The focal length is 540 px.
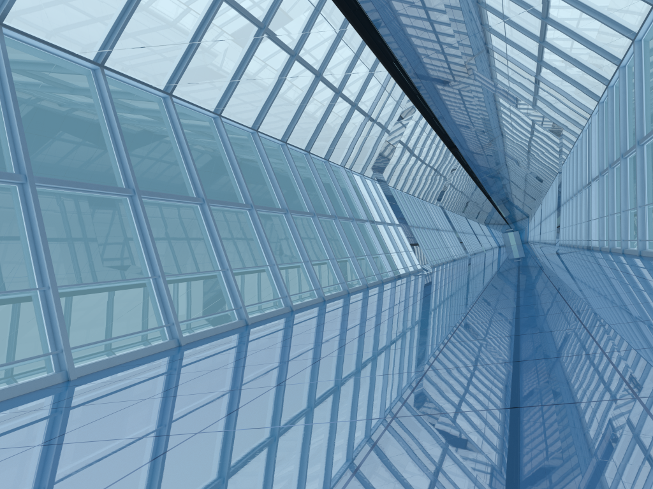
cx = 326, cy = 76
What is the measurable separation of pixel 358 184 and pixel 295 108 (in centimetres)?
1103

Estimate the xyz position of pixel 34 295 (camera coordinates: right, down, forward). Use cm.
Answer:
(-2318, 1736, 4281)

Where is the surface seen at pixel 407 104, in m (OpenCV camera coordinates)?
(1.66, 0.56, 11.02)

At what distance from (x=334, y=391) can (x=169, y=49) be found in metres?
6.03

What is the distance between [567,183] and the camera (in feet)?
63.9

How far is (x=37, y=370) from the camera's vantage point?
40897 millimetres

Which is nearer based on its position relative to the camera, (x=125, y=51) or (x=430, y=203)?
(x=125, y=51)

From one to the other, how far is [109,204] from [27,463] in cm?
4378

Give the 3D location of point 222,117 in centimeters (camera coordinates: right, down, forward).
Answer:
(-249, 98, 1290)

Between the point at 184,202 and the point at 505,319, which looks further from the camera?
the point at 184,202

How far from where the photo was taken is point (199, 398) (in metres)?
3.53

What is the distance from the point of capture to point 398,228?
68.8 ft

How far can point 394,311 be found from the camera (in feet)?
24.2

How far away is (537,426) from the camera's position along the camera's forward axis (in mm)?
2019

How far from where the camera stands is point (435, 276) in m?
16.9

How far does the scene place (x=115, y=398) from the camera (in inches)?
159

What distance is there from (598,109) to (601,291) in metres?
13.1

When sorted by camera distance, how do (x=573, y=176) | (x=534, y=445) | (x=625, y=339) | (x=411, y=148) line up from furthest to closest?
(x=573, y=176) > (x=411, y=148) > (x=625, y=339) > (x=534, y=445)

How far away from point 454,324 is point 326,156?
46.0 feet

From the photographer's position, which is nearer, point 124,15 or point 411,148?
point 124,15

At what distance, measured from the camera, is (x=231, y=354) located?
5561 mm

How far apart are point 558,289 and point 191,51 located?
6051 millimetres

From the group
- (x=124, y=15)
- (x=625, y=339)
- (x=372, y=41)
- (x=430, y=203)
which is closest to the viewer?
(x=625, y=339)
